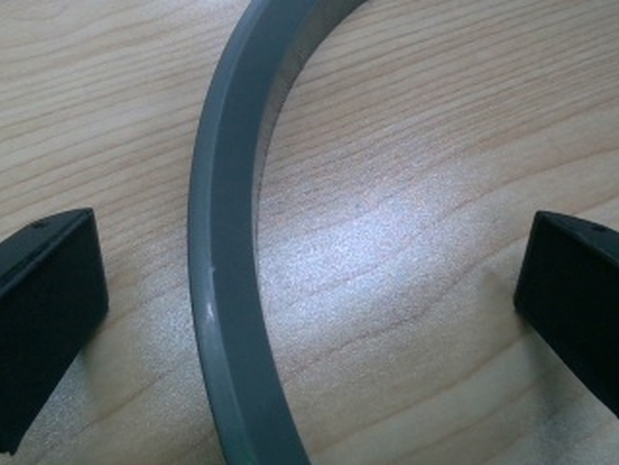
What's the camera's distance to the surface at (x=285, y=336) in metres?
0.093 meters
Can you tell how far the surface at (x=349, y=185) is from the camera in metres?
0.109 meters
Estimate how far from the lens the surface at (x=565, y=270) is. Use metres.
0.078 meters
